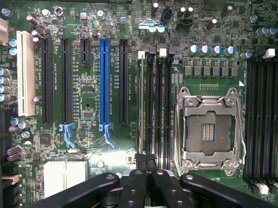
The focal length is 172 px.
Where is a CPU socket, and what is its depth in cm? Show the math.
Position in the image: (210, 129)
Opposite edges: (209, 169), (210, 96)
Span in the image = sqrt((210 - 209)**2 + (169 - 96)**2) = 73 px
True span ~ 8.3 cm
Distance from the camera = focal length * true span / span in the image = 172 * 8.3 / 73 = 19.6 cm
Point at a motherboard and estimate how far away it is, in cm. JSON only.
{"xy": [86, 91], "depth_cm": 18.9}
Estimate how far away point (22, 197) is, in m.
0.191
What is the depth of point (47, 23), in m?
0.184
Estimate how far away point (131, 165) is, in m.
0.194
